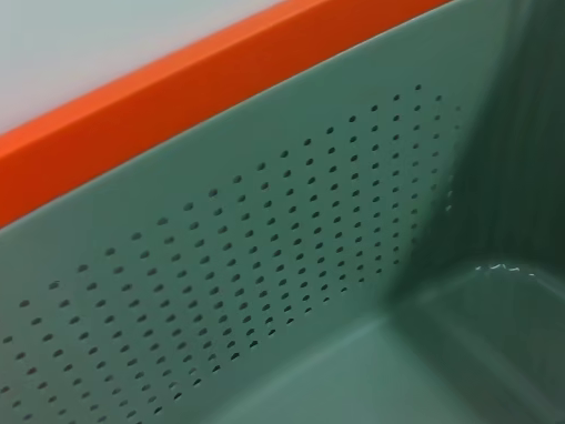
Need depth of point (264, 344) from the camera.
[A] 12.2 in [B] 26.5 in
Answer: A
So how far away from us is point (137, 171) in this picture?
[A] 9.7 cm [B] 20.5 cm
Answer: B
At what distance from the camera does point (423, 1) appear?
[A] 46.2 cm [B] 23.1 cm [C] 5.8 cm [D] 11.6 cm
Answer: B
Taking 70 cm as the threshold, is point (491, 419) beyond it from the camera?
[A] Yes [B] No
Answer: B
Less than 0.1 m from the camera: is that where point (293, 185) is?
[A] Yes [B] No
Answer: B
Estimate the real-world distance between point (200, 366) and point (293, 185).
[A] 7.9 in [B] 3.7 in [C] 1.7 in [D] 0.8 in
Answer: B
